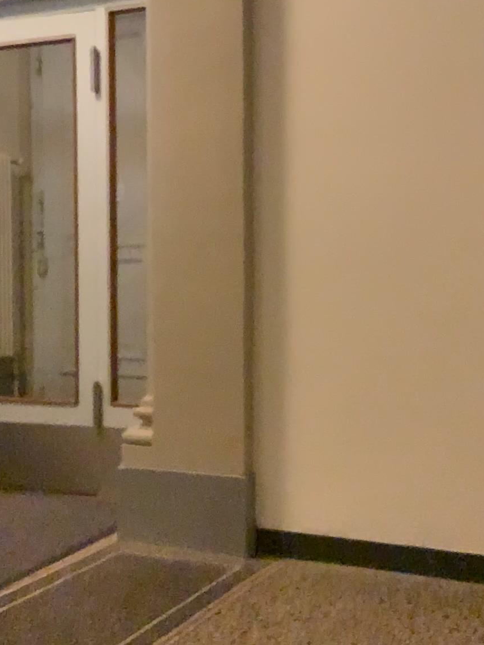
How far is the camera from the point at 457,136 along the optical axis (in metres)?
2.94

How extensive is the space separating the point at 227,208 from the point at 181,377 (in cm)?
64

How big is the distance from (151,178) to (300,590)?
1544mm

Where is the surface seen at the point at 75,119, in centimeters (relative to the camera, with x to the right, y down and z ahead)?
(-75, -91, 410)

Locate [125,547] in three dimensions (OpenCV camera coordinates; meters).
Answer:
(-0.41, 0.80, 3.31)

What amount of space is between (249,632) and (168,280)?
4.38 ft

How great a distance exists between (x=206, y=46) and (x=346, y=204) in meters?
0.77

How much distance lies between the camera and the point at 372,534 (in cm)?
312

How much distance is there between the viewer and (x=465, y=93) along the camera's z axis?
292cm

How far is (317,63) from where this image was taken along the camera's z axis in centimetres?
314

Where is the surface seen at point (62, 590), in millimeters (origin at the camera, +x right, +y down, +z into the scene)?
(-555, 828, 2883)

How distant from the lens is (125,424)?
4.12m

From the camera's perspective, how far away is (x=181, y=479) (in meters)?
3.36

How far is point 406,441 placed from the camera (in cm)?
307

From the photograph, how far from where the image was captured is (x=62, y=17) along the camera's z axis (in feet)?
13.6

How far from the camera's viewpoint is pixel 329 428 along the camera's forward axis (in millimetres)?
3186
